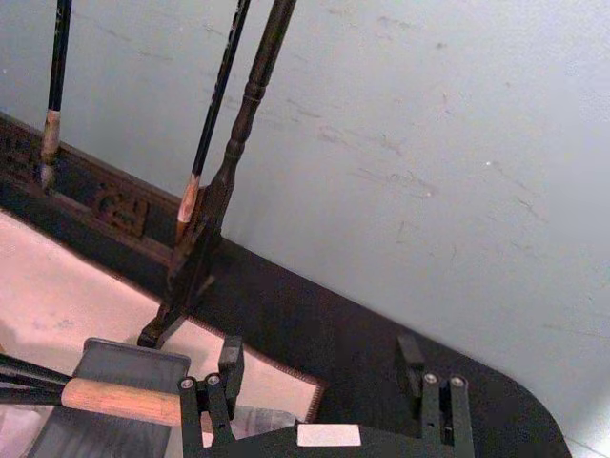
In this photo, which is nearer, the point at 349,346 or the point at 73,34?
the point at 349,346

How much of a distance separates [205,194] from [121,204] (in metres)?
0.081

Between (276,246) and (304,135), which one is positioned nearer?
(304,135)

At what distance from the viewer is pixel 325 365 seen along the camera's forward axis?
0.346 metres

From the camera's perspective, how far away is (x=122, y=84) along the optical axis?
449 millimetres

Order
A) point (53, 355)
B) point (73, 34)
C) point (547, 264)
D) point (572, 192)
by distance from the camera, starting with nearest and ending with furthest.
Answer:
point (53, 355) < point (572, 192) < point (547, 264) < point (73, 34)

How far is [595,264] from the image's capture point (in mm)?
376

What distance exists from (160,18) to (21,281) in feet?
0.994

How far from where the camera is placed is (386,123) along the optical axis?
38.4 centimetres

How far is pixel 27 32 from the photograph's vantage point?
461mm

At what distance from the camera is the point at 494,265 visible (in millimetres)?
403

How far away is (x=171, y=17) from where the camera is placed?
405 mm

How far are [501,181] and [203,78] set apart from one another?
1.104ft

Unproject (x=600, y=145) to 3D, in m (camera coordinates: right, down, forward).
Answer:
(0.272, -0.077, 0.339)

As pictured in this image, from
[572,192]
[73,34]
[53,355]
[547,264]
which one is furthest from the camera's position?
[73,34]

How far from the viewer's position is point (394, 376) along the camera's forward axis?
0.364m

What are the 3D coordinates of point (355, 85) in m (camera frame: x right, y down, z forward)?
(0.054, -0.146, 0.379)

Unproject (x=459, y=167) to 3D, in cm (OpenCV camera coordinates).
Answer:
(15.9, -6.3, 37.9)

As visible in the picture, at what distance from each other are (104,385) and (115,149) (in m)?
0.383

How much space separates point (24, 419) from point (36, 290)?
0.395 feet

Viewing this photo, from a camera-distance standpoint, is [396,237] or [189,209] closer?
[189,209]

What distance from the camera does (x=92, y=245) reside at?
371 millimetres

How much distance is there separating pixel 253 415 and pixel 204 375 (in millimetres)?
134
